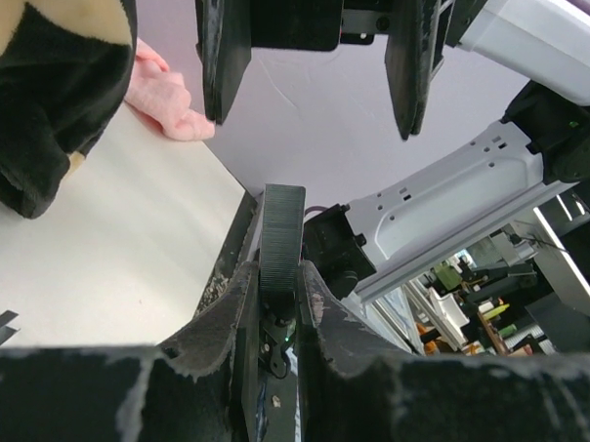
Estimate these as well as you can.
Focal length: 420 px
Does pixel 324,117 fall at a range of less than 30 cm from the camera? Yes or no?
No.
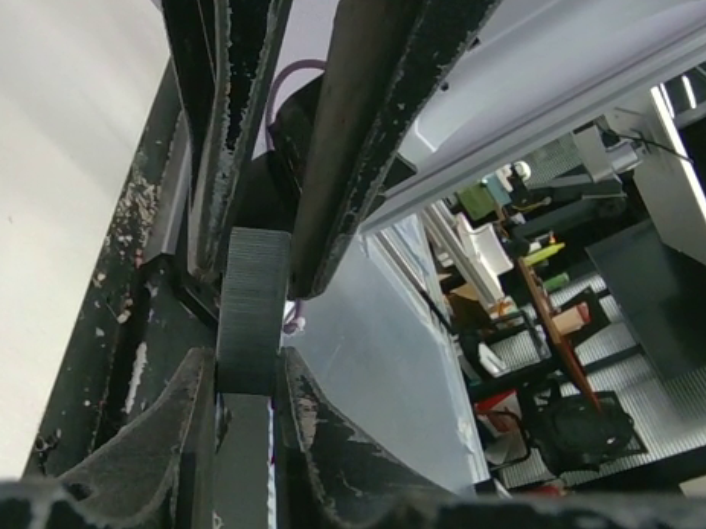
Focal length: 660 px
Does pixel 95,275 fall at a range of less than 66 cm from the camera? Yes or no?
Yes.
